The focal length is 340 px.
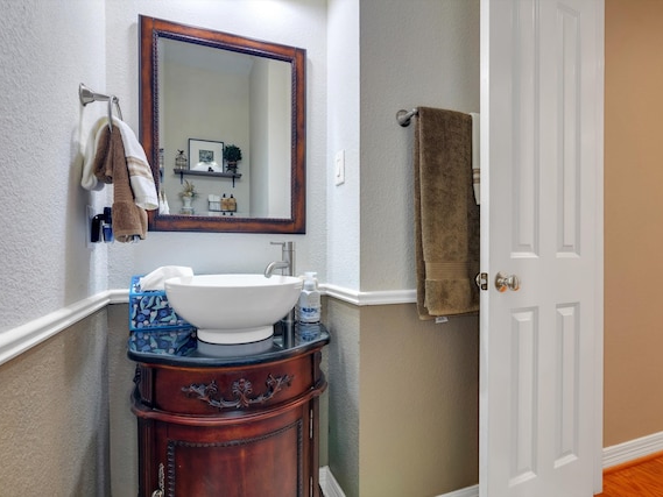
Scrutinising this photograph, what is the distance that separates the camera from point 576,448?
4.32ft

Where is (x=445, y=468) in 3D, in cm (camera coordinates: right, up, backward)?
(45, -87, -134)

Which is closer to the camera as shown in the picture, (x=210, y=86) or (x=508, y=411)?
(x=508, y=411)

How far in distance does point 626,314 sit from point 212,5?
236cm

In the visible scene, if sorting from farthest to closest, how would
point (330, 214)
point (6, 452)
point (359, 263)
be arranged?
point (330, 214) > point (359, 263) > point (6, 452)

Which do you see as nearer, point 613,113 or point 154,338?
point 154,338

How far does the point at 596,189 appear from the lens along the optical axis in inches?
55.9

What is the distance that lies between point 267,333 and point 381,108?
89cm

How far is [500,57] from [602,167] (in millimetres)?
794

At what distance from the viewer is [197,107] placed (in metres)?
1.39

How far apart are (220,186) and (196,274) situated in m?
0.38

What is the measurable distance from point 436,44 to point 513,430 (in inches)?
56.9

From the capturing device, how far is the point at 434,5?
131cm

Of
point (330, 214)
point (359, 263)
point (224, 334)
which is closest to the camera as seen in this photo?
point (224, 334)

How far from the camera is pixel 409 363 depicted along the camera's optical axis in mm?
1278

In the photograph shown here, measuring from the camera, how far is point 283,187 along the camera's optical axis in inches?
58.6

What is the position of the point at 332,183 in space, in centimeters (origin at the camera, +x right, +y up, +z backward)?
(0, 28, -147)

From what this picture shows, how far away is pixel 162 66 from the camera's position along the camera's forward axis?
4.35ft

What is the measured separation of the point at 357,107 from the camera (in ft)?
4.03

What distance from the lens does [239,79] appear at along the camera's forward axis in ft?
4.71

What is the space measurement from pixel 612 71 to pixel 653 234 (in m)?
0.83

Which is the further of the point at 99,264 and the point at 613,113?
the point at 613,113

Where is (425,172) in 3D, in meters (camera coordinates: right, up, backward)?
(0.34, 0.27, -1.22)
